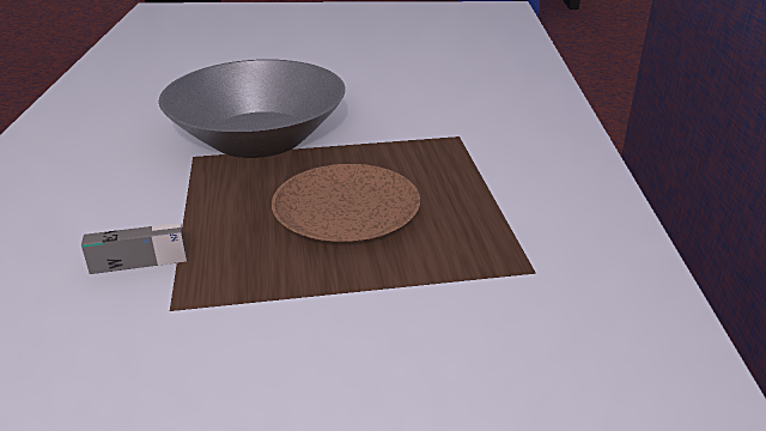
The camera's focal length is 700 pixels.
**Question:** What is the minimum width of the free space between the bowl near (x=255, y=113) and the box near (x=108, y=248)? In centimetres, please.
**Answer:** 12.8 cm

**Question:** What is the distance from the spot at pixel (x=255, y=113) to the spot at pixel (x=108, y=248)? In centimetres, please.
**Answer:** 31.0 cm

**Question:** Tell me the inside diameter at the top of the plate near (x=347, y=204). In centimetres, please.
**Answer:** 13.1 cm

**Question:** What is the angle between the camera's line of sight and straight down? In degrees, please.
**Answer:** 57°

